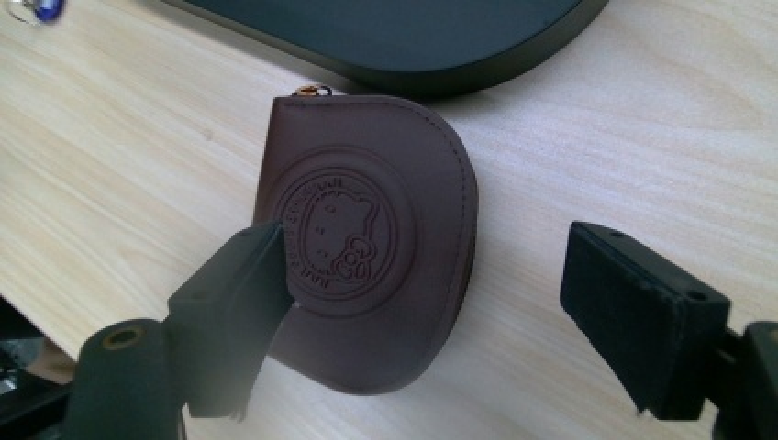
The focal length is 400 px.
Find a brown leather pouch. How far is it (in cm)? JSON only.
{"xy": [367, 191], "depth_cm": 14.1}
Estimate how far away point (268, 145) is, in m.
0.156
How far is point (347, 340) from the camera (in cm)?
14.3
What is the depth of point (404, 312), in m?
0.138
